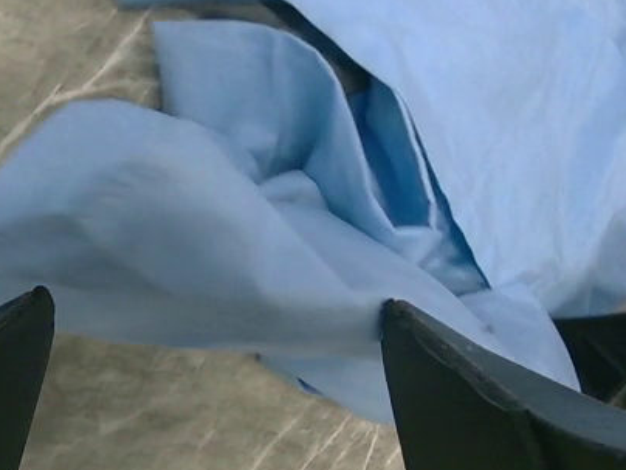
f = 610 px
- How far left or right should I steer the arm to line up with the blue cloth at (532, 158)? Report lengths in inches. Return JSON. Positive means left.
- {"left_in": -6.9}
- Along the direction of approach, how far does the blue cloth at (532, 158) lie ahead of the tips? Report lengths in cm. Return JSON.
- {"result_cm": 18.3}
